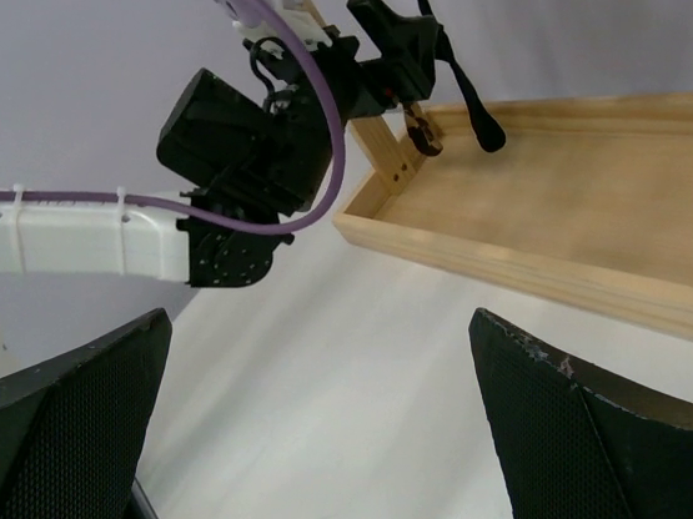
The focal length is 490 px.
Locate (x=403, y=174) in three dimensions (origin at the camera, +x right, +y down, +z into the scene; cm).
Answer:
(8.2, -12.2, 70.1)

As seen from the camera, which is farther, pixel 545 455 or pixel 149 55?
pixel 149 55

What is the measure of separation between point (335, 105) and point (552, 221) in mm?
292

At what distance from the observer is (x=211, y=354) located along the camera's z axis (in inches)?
27.92

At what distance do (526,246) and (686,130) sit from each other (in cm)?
19.2

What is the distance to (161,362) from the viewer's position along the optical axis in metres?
0.14

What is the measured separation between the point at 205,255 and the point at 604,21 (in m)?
0.52

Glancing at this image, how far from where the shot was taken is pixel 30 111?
70.7cm

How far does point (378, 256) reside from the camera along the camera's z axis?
0.65 m

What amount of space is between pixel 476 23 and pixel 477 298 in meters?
0.40

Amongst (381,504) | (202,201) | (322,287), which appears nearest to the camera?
(202,201)

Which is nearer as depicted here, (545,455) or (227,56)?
(545,455)

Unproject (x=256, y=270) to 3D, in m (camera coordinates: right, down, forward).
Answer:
(-0.071, 0.008, 0.385)

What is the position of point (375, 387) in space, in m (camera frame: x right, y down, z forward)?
(0.030, 0.134, 0.515)

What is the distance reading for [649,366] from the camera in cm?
38.6

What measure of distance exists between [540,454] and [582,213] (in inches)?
18.24

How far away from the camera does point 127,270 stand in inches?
13.78

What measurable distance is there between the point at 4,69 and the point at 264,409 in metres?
0.61

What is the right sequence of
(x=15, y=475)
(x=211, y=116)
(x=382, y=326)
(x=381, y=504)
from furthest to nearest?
(x=382, y=326) > (x=381, y=504) > (x=211, y=116) > (x=15, y=475)

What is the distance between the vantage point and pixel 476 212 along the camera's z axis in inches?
23.55

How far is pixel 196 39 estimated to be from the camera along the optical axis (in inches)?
32.89

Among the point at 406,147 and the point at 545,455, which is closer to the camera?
the point at 545,455

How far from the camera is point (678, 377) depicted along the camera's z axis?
1.215 feet
